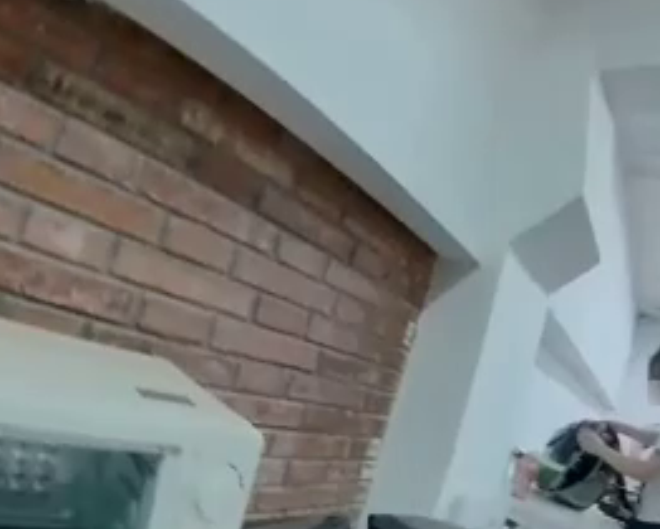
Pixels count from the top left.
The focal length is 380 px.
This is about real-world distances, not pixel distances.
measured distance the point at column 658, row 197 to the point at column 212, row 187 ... 130 in.
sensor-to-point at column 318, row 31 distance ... 21 in.
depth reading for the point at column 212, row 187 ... 23 in.
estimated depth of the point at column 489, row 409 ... 34 in.
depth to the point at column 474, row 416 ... 32 in.
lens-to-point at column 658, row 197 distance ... 95 in.
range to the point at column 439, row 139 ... 29 in.
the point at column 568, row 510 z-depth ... 45 in.
